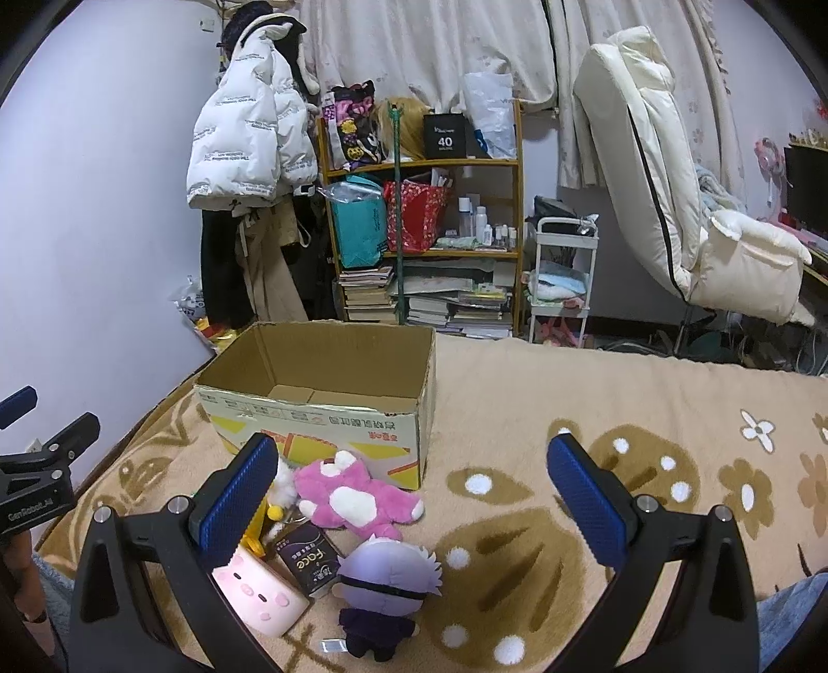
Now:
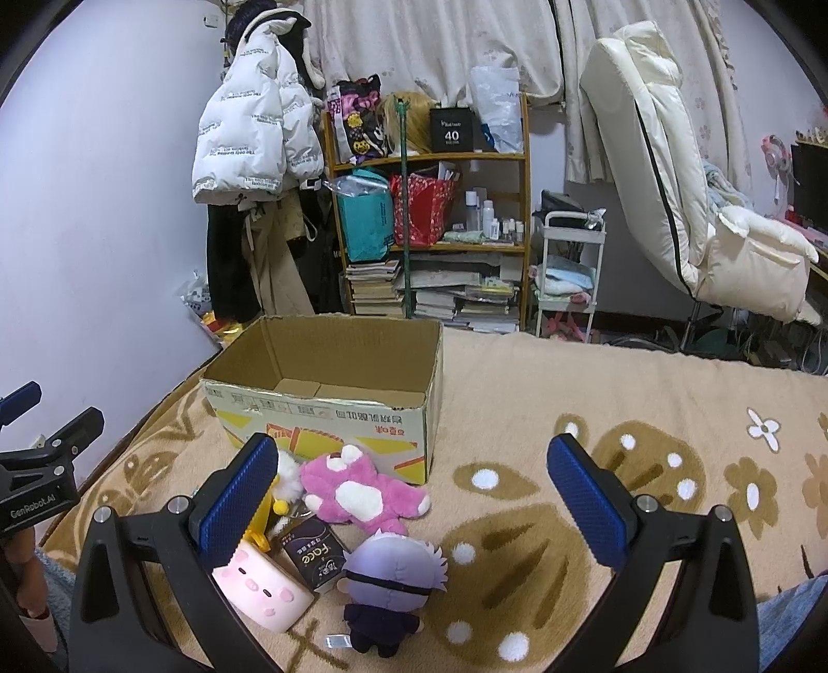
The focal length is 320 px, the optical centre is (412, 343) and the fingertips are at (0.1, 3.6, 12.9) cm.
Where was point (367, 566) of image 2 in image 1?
[361, 571]
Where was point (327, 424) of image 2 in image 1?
[320, 430]
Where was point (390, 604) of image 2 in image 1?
[386, 608]
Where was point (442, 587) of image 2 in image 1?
[436, 591]
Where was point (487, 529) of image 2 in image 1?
[482, 533]
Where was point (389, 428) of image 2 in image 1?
[382, 434]
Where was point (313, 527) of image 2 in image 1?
[307, 532]
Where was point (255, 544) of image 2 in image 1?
[250, 549]
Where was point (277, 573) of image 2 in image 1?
[272, 578]
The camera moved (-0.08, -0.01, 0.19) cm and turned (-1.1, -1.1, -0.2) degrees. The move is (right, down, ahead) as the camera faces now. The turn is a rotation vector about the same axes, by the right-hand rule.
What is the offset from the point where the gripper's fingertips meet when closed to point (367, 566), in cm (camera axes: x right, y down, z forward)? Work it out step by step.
Match in image 1: (361, 571)
Lens distortion: too large to triangulate
Depth ~ 19.2 cm
Right of the camera ~ -3.4 cm
Down from the camera ~ 16.4 cm
From the fingertips = (right, down, depth) - fingertips = (-3.4, 16.4, 19.2) - (0.1, 3.6, 12.9) = (-3.5, 12.8, 6.3) cm
Between the fingers? no
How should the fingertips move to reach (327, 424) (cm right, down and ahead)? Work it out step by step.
Match in image 1: (320, 430)
Lens distortion: small
Without the rotation = (320, 430) rotated by (1.1, 1.1, 0.2) degrees = (327, 423)
Disparity in y = 423 - 424 = -1 px, too small to triangulate
Depth ~ 26.9 cm
Right of the camera ~ -7.5 cm
Down from the camera ~ 7.1 cm
From the fingertips = (right, down, depth) - fingertips = (-7.5, 7.1, 26.9) - (0.1, 3.6, 12.9) = (-7.6, 3.5, 14.0) cm
Between the fingers? no
